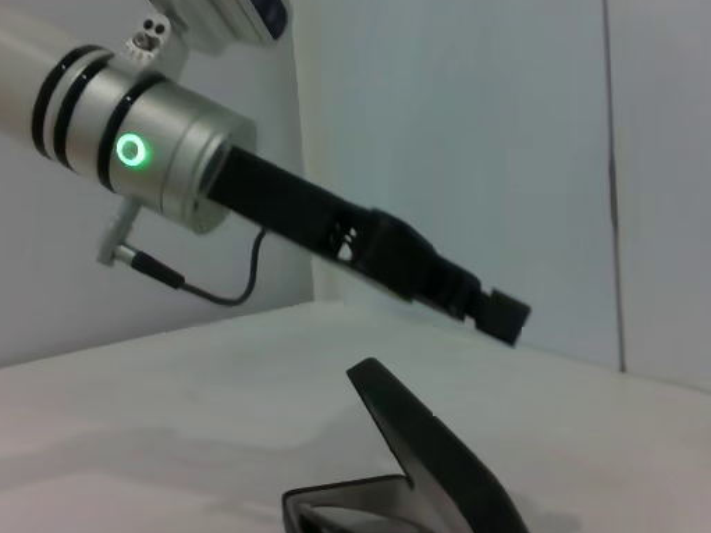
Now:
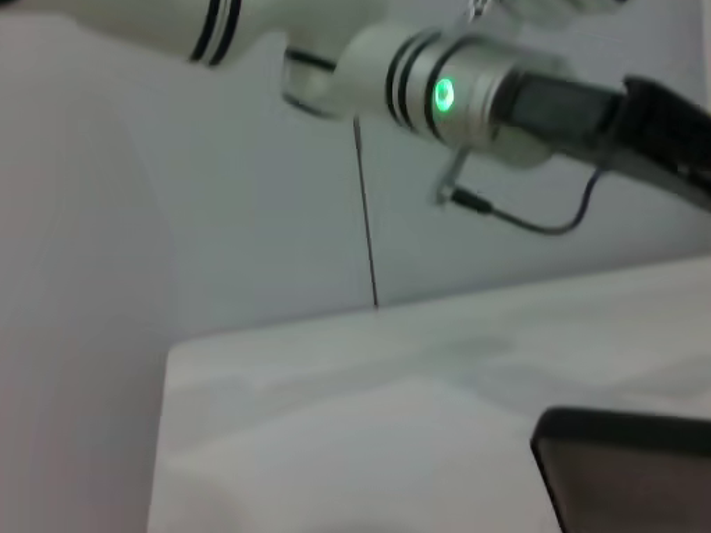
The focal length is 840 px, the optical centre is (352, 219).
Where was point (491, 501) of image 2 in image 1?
out of view
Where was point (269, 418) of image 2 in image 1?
out of view
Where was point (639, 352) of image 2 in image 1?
[219, 405]
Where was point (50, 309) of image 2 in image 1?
out of view
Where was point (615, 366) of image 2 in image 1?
[192, 422]
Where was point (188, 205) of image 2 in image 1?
out of view
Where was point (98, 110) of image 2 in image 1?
out of view
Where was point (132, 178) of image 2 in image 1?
out of view
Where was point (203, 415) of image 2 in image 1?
out of view
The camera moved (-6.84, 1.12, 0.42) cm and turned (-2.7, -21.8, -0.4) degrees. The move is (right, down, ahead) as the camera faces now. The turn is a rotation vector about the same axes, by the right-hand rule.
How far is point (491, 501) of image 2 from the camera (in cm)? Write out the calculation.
In image 1: out of view, so can't triangulate
Depth by eye ≈ 42.1 cm
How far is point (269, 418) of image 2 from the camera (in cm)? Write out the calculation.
In image 1: out of view, so can't triangulate
Depth by eye ≈ 57.1 cm
